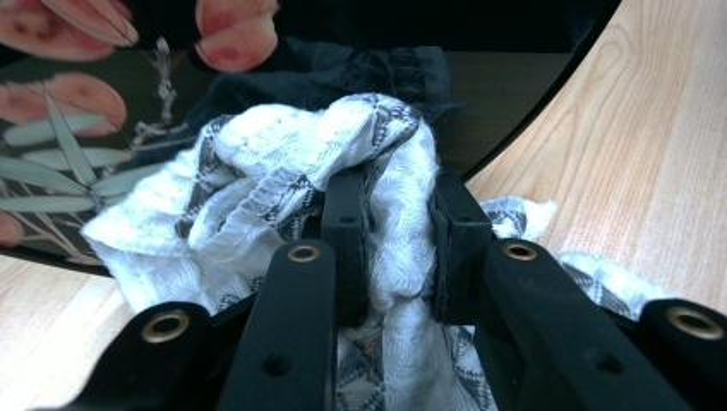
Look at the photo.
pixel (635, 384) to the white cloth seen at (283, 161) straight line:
7.6 cm
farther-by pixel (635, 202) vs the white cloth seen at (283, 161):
5.0 cm
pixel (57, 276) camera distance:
12.6 cm
